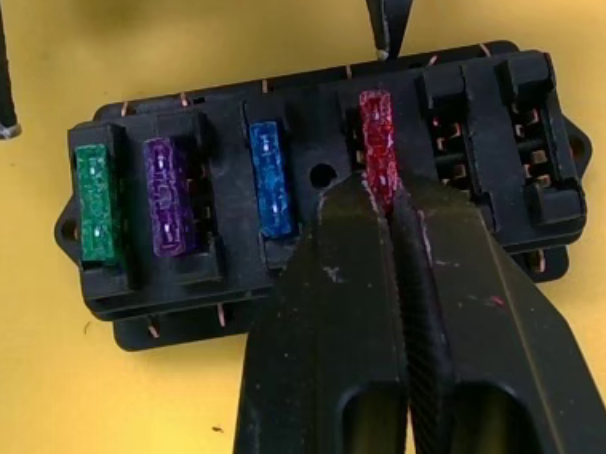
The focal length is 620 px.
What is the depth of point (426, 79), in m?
0.118
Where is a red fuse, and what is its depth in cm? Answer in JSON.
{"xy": [374, 103], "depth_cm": 10.9}
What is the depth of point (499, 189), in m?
0.116
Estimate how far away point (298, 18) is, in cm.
14.3
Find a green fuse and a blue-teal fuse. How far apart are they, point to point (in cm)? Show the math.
Green fuse: at (96, 189), depth ≈ 11.4 cm
Blue-teal fuse: at (264, 135), depth ≈ 11.7 cm
Gap across the image ≈ 3.3 cm
Depth gap = 11.7 - 11.4 = 0.3 cm
Distance = sqrt(gap across the image^2 + depth gap^2) = sqrt(3.3^2 + 0.3^2) = 3.3 cm
